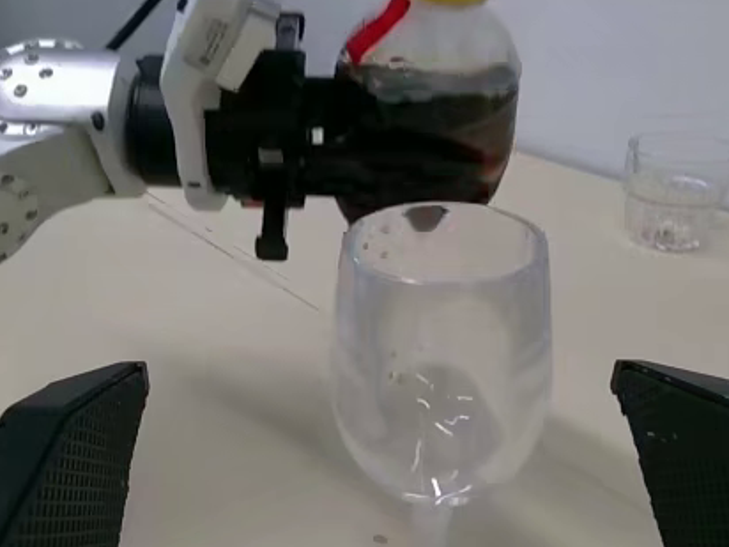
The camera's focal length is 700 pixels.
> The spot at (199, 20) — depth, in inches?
8.6 in.
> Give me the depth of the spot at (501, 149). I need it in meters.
0.262 m.
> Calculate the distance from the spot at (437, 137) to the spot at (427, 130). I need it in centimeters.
0.5 cm.
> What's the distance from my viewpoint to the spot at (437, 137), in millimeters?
251 mm.
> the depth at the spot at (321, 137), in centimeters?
26.6 cm.
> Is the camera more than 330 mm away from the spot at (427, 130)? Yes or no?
No.
